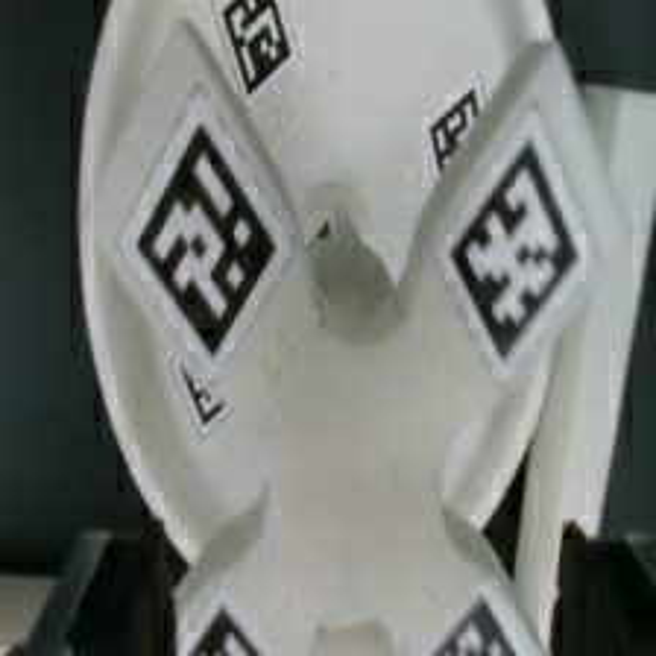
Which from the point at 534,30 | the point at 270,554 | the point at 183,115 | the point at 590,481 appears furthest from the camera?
the point at 590,481

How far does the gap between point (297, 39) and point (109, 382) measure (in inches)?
4.57

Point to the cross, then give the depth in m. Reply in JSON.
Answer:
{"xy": [352, 323], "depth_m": 0.106}

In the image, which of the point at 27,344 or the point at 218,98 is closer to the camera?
the point at 218,98

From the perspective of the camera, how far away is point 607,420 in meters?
0.20

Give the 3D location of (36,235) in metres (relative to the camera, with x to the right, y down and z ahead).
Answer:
(-0.129, -0.021, 0.203)

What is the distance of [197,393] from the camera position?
218 mm

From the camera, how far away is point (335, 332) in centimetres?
10.4

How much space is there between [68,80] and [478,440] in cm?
20.6

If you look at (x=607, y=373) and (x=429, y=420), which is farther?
(x=607, y=373)

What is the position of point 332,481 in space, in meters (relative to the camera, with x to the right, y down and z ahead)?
(0.000, 0.022, 0.111)

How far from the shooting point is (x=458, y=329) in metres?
0.10

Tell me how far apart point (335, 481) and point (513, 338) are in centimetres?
4.6

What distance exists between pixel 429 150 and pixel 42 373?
185 millimetres

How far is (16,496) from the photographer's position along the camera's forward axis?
8.82 inches

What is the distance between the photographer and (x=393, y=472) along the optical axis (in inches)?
4.39

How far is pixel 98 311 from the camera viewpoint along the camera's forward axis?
198mm

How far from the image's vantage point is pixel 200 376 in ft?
0.33
